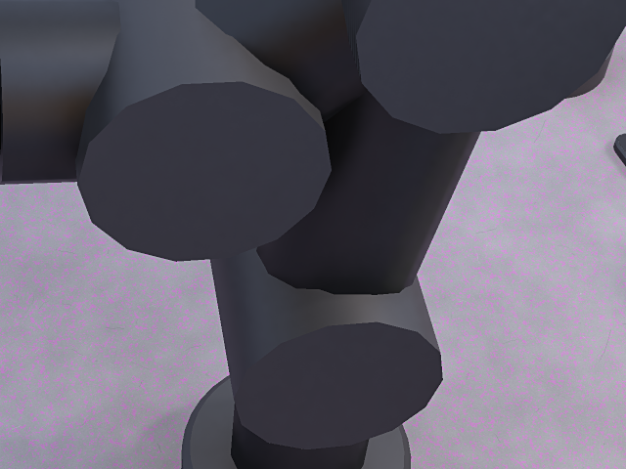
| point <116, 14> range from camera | 45.0 cm |
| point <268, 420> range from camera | 54.4 cm |
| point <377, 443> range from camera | 65.7 cm |
